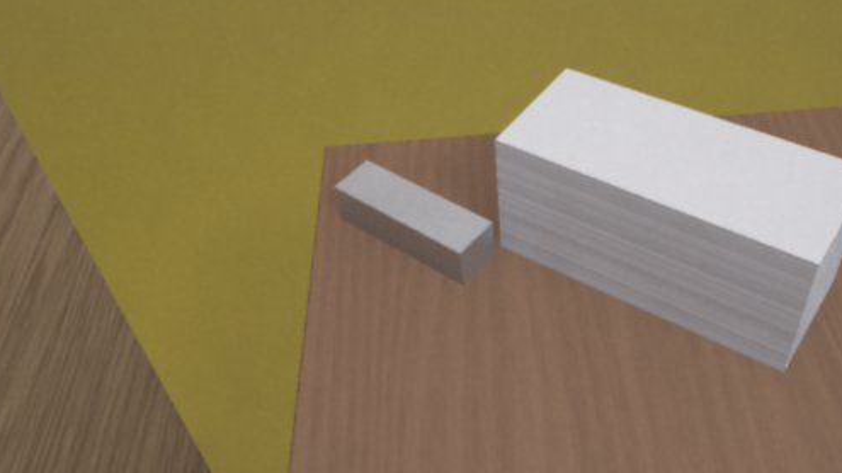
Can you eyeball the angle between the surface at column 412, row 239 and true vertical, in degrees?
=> 1
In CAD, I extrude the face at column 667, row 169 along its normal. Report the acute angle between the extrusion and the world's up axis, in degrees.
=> 0
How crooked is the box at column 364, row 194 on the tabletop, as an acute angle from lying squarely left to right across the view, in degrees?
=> 40
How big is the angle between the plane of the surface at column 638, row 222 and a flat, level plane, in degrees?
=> 90
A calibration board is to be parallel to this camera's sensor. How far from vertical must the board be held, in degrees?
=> 45
